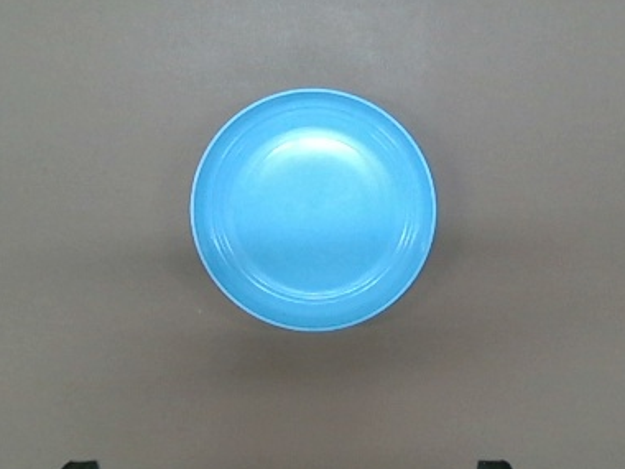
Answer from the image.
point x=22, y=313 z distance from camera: 557 millimetres
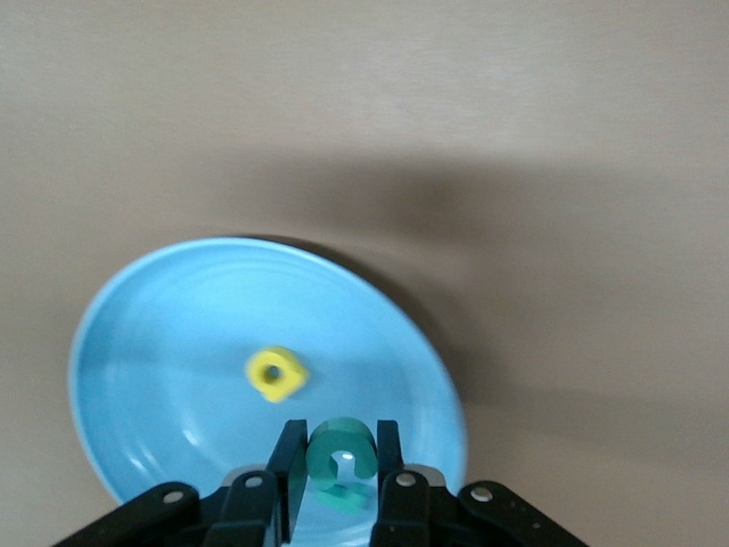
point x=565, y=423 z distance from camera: 210 millimetres
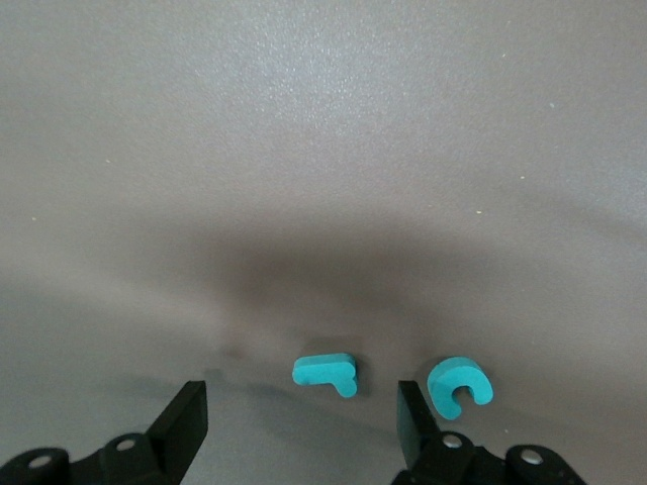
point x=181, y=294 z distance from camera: 158 millimetres
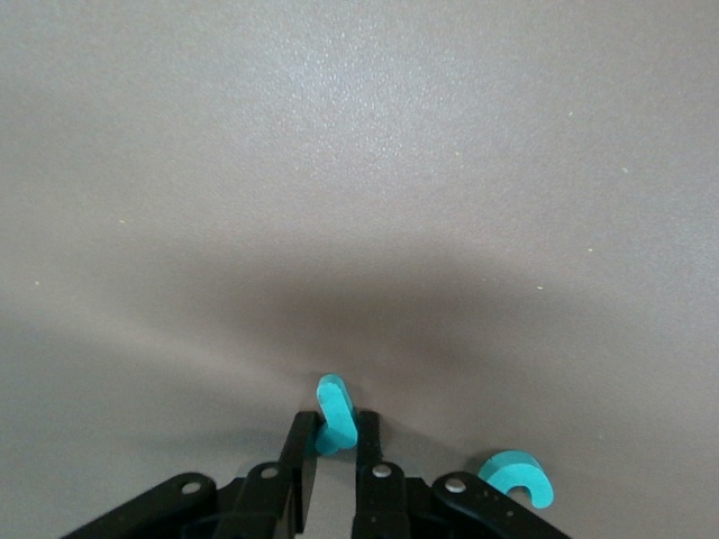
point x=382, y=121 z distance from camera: 139 millimetres
